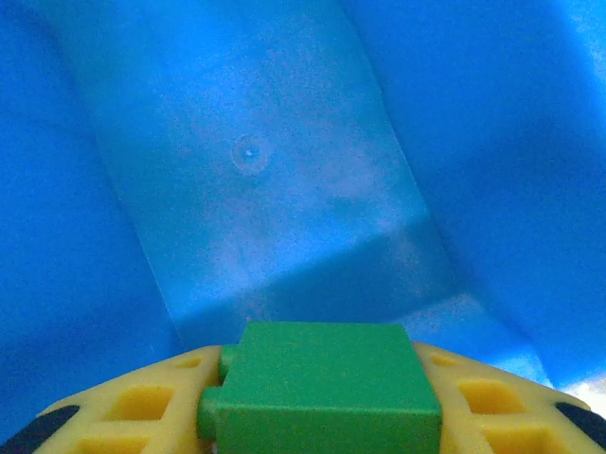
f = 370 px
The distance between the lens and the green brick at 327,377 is 6.8 centimeters.
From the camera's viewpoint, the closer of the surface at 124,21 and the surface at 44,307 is the surface at 44,307.
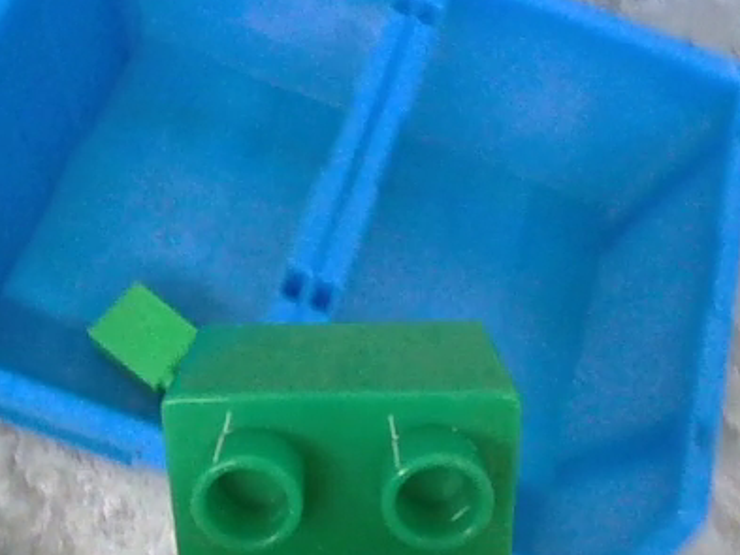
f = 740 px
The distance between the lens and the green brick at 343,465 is 6.7 centimeters.
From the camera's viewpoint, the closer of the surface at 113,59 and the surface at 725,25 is the surface at 113,59.
